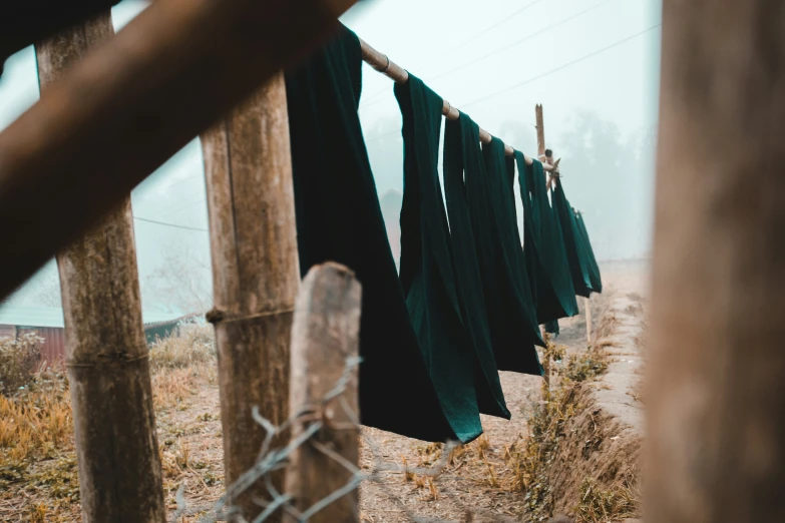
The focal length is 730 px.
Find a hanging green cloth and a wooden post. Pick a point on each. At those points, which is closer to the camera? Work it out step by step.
Hanging green cloth: pixel (355, 237), depth ≈ 147.5 cm
Wooden post: pixel (253, 273), depth ≈ 97.3 cm
Depths: 97.3 < 147.5
Answer: wooden post
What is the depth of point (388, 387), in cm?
153.6
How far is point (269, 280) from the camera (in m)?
0.979
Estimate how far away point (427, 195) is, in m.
1.792
